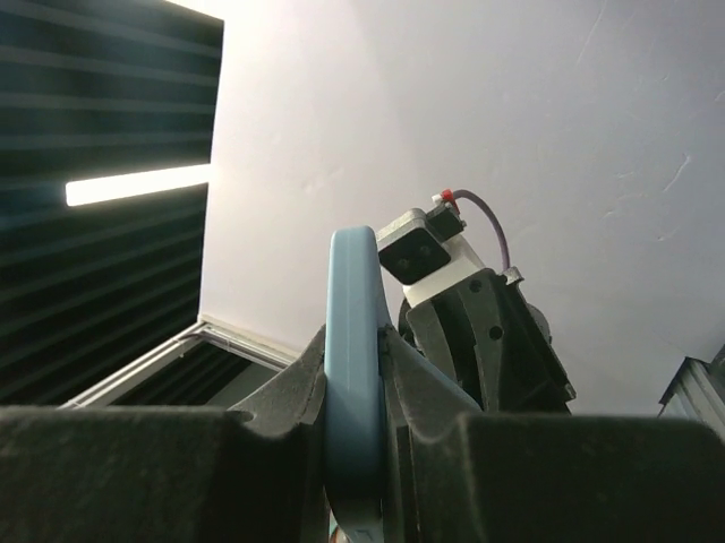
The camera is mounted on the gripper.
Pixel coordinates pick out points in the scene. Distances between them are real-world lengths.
What distance is there between pixel <272, 270> and pixel <219, 192>?
19.8 centimetres

Pixel <48, 188> to pixel <402, 423>, how far?
229.8 centimetres

If I'm looking through this camera, how far away is pixel <162, 76>?
225.8 centimetres

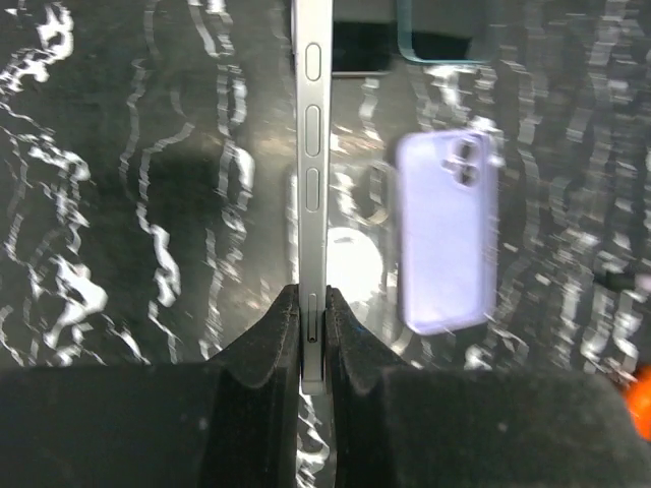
What distance is there between pixel <430, 193> and pixel <91, 116>?
23.1 centimetres

Pixel <405, 357> to pixel <216, 74>, how far?
25.0 centimetres

If I'm looking through this camera, how far away is pixel <53, 193>?
23.6 centimetres

